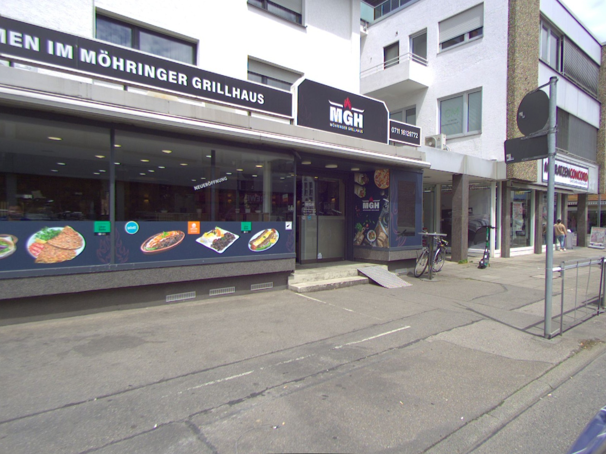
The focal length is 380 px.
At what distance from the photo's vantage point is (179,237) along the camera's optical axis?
6035 millimetres

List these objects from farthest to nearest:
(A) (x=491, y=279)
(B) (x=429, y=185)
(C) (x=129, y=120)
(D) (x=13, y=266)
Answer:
(B) (x=429, y=185)
(A) (x=491, y=279)
(C) (x=129, y=120)
(D) (x=13, y=266)

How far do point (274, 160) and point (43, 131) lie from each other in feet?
13.8

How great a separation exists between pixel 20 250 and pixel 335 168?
262 inches

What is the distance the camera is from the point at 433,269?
9.14 metres

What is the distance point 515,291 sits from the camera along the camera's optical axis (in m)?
7.64

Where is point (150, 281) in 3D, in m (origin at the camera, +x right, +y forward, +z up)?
(-2.32, 5.79, -0.80)

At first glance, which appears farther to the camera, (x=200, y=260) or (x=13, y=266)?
(x=200, y=260)

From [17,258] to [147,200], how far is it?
10641 millimetres

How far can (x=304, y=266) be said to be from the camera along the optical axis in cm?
881

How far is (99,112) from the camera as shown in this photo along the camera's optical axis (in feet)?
16.3

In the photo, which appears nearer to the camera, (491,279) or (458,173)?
(491,279)

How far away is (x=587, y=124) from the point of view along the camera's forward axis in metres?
18.8

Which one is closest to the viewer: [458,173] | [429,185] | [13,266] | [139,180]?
[13,266]

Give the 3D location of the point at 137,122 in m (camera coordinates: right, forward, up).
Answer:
(-2.42, 5.56, 1.48)

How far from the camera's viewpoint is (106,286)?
5422mm

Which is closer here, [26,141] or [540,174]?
[26,141]

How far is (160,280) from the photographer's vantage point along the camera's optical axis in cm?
590

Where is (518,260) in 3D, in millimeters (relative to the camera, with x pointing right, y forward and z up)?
(7480, 12874, -1118)

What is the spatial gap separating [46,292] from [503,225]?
14.6 metres

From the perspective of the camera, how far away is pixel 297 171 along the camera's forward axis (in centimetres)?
739

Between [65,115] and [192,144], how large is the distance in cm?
174

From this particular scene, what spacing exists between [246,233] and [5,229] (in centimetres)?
336
